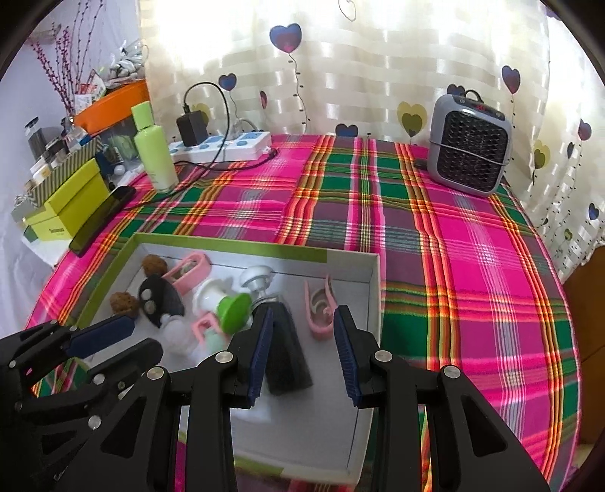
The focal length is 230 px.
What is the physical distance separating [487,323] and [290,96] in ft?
1.573

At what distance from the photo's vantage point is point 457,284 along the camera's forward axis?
0.564ft

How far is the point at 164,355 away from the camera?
15.0cm

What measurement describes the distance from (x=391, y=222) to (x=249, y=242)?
0.146m

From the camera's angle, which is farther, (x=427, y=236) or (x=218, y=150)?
(x=218, y=150)

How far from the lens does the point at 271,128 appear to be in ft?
1.464

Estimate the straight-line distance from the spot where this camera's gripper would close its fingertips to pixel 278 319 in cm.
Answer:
2.3

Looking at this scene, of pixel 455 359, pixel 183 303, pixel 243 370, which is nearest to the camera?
pixel 243 370

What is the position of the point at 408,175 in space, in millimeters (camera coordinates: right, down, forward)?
(155, -113, 296)

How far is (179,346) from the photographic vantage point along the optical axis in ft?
0.474

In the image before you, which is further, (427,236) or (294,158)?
(294,158)

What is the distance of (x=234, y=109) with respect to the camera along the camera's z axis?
0.457m

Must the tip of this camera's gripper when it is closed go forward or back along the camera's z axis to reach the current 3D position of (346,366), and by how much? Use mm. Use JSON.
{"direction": "back", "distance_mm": 47}

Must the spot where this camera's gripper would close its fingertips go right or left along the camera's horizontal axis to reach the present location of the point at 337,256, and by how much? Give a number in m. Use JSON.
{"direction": "right", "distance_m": 0.025}

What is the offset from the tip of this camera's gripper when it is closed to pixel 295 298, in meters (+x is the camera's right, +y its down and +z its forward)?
(-0.005, -0.002, 0.049)

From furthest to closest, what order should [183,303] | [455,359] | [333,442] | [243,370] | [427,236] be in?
[427,236], [183,303], [455,359], [333,442], [243,370]

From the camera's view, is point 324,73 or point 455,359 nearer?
point 455,359

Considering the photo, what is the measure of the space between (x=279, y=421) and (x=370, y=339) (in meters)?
0.086

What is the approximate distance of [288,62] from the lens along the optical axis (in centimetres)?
32.9

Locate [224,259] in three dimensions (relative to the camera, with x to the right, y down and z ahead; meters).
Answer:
(-0.067, 0.005, 0.196)

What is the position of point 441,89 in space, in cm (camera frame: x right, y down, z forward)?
(26.2, -30.5, 29.2)

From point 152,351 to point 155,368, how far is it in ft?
0.189

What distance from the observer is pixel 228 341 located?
140 millimetres

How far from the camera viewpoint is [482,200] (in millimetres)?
254

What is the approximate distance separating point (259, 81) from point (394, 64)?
0.891 feet

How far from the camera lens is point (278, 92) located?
0.386 m

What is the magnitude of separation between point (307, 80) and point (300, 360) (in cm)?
45.4
